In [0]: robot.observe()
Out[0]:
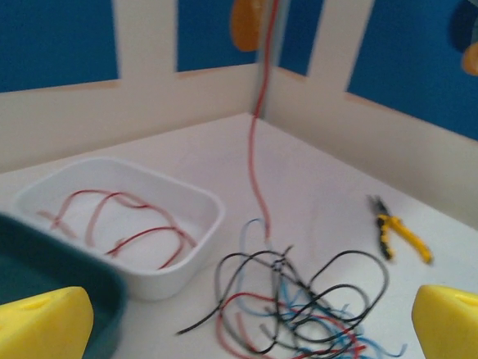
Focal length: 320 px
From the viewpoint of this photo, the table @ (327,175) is 653mm away.
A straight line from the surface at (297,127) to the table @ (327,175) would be 244mm long.
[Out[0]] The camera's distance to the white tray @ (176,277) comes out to 348mm.
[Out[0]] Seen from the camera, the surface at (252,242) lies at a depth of 466mm.
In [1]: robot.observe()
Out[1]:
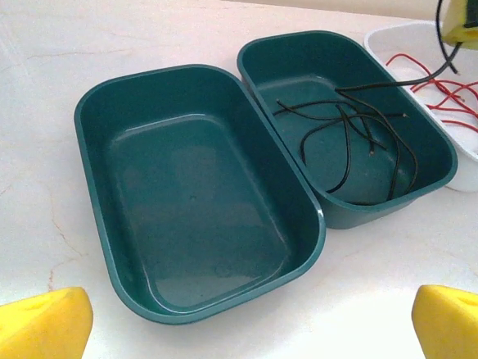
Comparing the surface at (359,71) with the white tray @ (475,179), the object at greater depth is the surface at (359,71).
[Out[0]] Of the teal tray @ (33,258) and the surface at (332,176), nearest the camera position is the teal tray @ (33,258).
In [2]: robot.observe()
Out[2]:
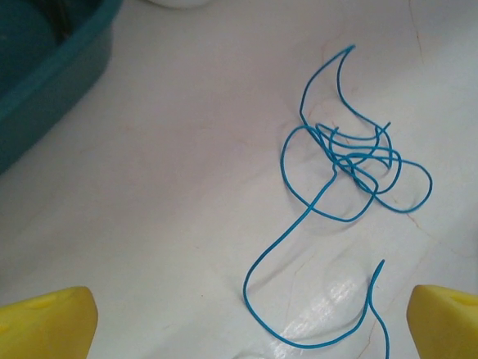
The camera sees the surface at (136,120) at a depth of 190mm.
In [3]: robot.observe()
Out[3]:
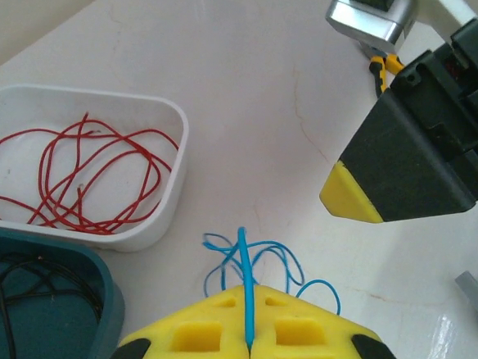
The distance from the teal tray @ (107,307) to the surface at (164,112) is 201mm.
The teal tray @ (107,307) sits 237mm from the camera.
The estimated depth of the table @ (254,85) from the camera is 437mm.
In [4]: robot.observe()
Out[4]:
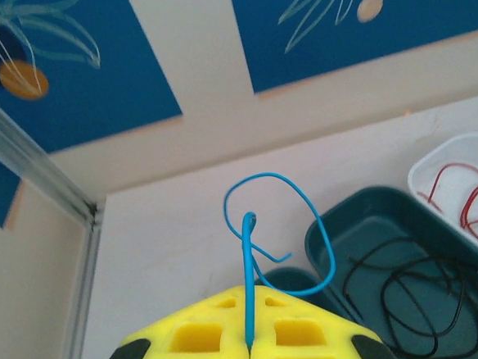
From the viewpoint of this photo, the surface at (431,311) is 388mm away.
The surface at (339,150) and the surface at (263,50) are 227mm apart.
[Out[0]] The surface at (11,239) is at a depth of 376mm.
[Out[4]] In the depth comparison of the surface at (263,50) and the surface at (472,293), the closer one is the surface at (472,293).
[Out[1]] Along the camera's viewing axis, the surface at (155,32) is 477mm out.
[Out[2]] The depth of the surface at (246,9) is 233mm.
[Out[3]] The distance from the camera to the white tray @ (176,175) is 294mm.
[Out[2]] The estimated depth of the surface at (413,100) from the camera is 264mm.
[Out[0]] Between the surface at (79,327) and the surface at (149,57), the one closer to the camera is the surface at (79,327).
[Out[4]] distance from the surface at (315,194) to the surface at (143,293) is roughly 317mm
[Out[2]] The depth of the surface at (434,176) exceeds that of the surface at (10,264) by 97mm.
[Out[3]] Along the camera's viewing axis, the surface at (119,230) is 329mm out.
